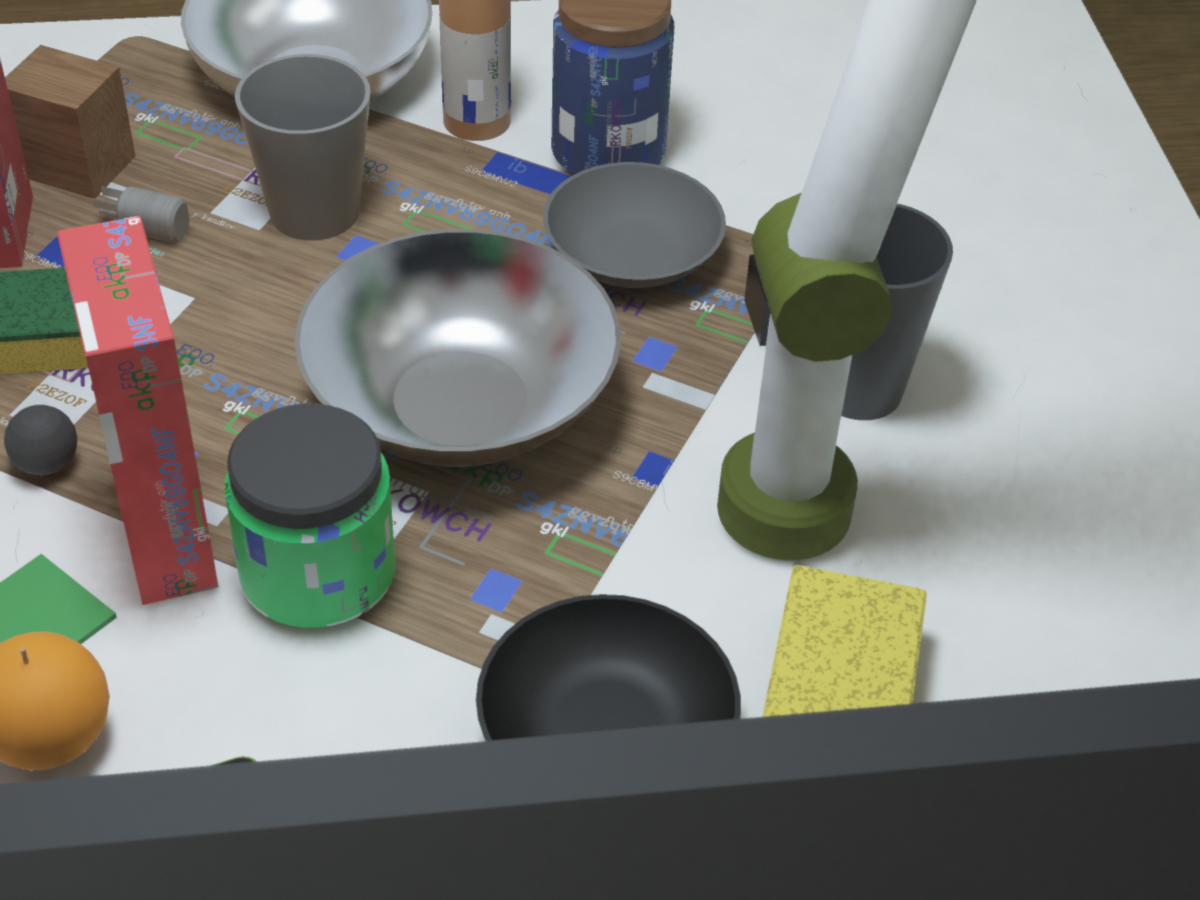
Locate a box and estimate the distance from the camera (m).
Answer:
[140,406], 0.906 m

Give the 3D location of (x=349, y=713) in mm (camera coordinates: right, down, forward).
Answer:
(-128, 135, 965)

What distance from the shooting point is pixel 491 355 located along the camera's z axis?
1143 mm

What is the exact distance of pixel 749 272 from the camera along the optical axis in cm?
116.9

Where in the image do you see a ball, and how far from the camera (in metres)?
(40, 439), 1.042 metres

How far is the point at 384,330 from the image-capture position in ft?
3.731

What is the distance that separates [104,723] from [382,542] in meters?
0.166

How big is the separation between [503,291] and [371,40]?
30.7cm

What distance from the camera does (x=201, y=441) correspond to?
42.98 inches

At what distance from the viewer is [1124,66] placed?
300.4 cm

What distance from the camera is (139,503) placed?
95.2 centimetres

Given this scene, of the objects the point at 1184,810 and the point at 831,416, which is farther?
the point at 831,416

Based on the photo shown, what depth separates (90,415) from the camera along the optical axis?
43.43 inches

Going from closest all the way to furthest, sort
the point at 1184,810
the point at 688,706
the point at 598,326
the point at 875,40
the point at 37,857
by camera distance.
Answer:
the point at 37,857, the point at 1184,810, the point at 875,40, the point at 688,706, the point at 598,326

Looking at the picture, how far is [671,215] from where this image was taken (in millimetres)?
1233

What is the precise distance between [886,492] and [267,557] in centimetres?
35.8

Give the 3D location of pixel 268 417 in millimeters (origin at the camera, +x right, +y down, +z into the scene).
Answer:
(-172, -17, 976)

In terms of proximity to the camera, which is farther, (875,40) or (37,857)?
(875,40)

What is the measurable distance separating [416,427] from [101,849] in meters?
0.649
